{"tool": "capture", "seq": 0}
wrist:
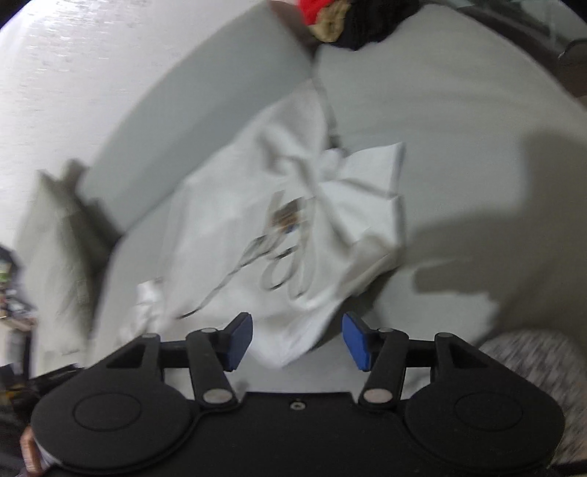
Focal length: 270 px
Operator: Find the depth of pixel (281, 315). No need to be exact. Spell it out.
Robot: twenty-nine centimetres
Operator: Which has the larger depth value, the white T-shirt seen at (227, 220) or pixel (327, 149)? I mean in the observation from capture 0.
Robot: the white T-shirt seen at (227, 220)
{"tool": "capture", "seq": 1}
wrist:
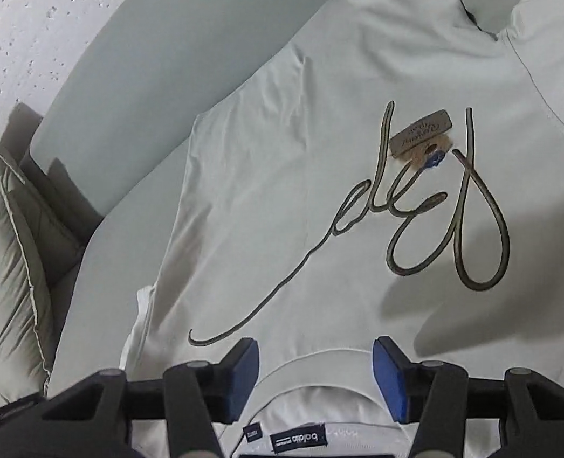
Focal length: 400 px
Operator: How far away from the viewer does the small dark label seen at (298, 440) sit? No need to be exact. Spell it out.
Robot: nineteen centimetres
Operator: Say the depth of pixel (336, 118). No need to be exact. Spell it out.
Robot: thirty-four centimetres
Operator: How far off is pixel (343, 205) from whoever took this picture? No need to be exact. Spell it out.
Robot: twenty-seven centimetres
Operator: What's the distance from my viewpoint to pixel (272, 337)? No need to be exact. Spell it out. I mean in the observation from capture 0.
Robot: twenty-seven centimetres
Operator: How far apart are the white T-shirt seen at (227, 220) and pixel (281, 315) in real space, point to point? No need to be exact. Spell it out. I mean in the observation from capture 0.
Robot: twenty-two centimetres
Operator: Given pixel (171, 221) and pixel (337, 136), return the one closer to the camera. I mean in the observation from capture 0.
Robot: pixel (337, 136)
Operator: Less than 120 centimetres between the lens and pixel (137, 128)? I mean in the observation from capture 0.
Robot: yes
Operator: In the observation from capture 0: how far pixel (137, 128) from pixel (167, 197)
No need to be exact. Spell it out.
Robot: twenty-two centimetres
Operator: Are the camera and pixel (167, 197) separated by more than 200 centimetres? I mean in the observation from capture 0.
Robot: no
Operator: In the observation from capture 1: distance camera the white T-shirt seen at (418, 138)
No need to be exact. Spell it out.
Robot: twenty-six centimetres
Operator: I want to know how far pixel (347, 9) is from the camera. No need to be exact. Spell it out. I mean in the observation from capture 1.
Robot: forty-four centimetres
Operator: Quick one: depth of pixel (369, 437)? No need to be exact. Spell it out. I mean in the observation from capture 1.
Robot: sixteen centimetres
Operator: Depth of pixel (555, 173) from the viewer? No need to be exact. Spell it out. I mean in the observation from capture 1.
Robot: seventeen centimetres
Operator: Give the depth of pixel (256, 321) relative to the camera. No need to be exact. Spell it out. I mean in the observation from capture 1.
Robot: twenty-seven centimetres
